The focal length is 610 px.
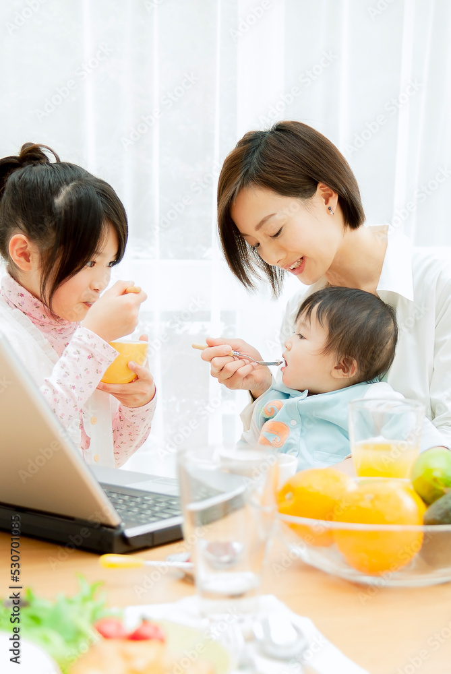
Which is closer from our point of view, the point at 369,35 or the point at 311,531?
the point at 311,531

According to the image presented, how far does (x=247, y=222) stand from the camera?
154 centimetres

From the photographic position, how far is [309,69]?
236cm

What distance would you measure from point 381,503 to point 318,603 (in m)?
0.11

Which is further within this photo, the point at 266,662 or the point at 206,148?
the point at 206,148

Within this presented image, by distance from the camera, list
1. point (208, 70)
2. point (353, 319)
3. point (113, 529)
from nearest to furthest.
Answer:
1. point (113, 529)
2. point (353, 319)
3. point (208, 70)

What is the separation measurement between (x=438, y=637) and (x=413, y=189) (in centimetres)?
231

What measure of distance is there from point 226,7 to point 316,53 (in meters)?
0.39

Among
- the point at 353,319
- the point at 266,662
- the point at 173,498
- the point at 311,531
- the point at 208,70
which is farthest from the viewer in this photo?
the point at 208,70

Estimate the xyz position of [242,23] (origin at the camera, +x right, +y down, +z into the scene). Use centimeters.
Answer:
(6, -117, 226)

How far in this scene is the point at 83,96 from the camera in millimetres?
2127

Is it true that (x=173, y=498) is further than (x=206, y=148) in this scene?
No

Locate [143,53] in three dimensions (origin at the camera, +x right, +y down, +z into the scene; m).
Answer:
(-0.29, -1.02, 2.18)

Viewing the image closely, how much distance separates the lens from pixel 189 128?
7.45 ft

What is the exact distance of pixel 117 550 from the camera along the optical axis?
25.5 inches

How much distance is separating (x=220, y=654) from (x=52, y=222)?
3.82 ft

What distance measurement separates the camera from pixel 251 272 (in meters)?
1.79

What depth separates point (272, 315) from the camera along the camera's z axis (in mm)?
2428

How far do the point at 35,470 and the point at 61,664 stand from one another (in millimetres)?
292

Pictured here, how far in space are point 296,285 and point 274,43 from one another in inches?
36.6

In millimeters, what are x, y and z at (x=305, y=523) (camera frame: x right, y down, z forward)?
(71, 166, 540)

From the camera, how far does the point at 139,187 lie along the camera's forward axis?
7.30ft

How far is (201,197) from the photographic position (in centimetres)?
229
